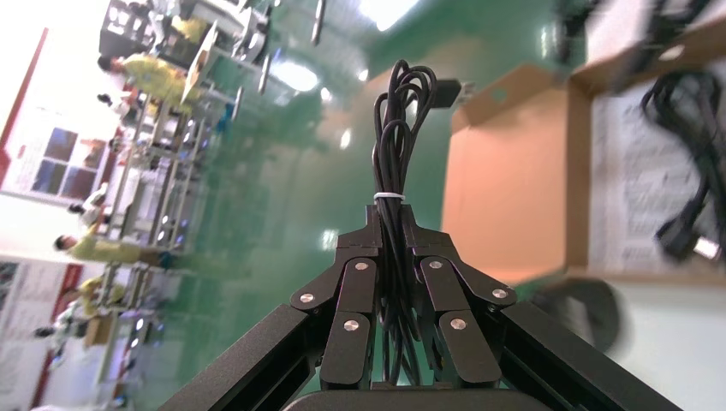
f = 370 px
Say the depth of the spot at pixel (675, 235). 354 mm
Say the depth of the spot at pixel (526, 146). 489 mm
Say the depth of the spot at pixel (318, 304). 105 mm
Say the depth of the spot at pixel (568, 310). 429 mm
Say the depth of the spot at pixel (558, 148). 442 mm
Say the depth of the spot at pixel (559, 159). 437 mm
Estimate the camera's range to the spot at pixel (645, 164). 405 mm
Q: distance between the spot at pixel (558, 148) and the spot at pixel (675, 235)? 148 mm
